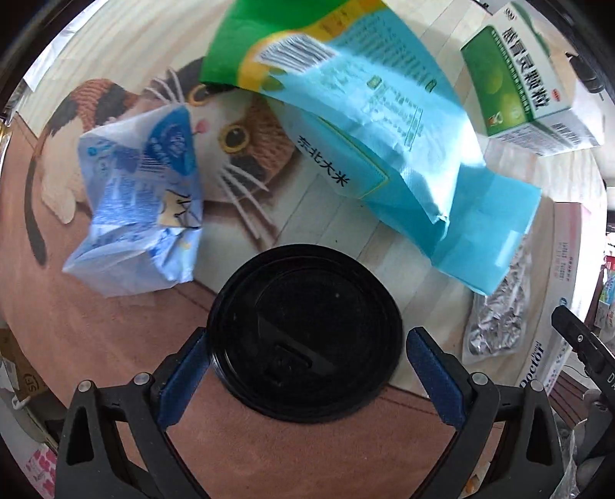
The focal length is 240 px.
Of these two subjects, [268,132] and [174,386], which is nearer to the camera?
[174,386]

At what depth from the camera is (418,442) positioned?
0.180 meters

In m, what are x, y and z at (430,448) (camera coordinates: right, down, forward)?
(0.143, 0.214, 0.183)

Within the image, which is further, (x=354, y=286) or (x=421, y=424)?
(x=421, y=424)

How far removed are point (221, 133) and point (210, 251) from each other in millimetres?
81

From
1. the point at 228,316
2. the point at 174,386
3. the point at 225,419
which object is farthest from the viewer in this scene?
the point at 225,419

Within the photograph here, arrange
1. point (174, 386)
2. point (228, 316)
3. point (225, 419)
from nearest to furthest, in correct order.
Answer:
1. point (174, 386)
2. point (228, 316)
3. point (225, 419)

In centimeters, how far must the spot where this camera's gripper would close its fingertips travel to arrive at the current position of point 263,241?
5.8

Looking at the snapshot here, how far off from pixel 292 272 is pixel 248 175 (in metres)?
0.070

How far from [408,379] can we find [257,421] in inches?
5.09

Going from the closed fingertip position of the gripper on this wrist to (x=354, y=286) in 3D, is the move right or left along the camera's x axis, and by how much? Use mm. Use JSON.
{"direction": "right", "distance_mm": 27}

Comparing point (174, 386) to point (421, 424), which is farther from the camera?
point (421, 424)

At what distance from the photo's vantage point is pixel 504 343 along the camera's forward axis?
0.166 meters

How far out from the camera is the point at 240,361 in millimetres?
120

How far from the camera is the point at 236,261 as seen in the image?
14.9cm

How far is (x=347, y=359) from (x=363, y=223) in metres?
0.086

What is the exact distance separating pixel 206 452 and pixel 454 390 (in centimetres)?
24.3

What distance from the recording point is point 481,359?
0.557 feet

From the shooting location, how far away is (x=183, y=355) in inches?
3.35

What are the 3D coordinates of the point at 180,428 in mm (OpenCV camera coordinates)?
(-124, 162, 165)

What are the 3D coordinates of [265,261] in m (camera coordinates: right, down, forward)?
(-0.022, -0.001, 0.125)

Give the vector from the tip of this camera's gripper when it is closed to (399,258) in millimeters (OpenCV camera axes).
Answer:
(64, -38, 24)

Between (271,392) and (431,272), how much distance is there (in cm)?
13.5

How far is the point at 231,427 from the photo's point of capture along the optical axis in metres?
0.165

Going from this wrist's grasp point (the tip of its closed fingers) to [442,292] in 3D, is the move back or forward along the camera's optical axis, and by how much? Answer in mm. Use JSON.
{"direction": "forward", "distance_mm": 29}

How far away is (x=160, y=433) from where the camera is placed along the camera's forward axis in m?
0.041

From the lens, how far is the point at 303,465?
177mm
